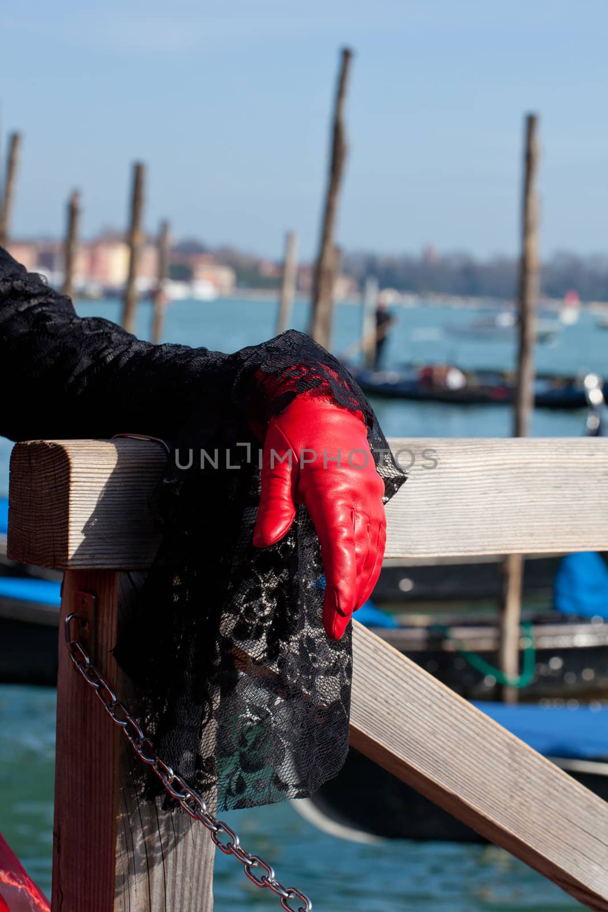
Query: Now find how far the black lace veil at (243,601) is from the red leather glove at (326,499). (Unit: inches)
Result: 4.9 in
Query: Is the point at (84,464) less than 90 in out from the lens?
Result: yep
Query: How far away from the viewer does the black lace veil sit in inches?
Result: 46.6 in
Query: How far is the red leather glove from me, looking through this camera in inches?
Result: 43.7 in
